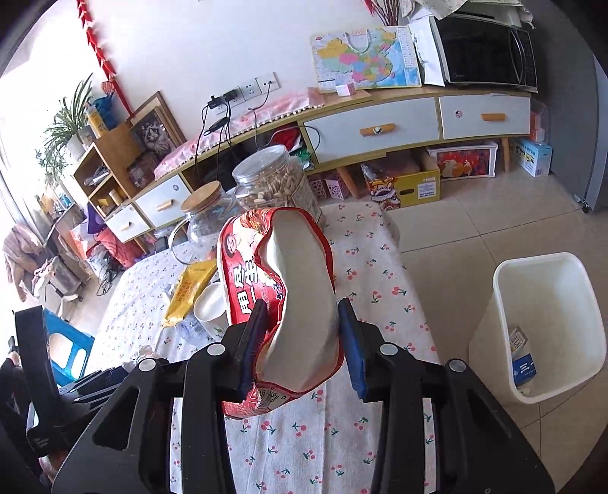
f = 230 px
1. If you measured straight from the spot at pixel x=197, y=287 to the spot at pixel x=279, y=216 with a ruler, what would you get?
The direct distance between the spot at pixel x=197, y=287 and the spot at pixel x=279, y=216 works out to 21.6 cm.
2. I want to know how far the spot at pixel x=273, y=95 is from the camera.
The depth at the spot at pixel x=273, y=95 is 87.9 cm.
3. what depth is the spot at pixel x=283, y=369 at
The depth of the spot at pixel x=283, y=369 is 8.9 cm.
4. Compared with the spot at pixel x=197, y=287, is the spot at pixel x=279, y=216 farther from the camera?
no
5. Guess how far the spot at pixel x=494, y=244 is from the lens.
The distance between the lens and the spot at pixel x=494, y=244 is 56.1 cm.
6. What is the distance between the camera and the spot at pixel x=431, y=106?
Seen from the camera, the spot at pixel x=431, y=106 lies at a depth of 60.4 cm.
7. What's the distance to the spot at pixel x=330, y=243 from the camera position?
The spot at pixel x=330, y=243 lies at roughly 35.9 cm from the camera.
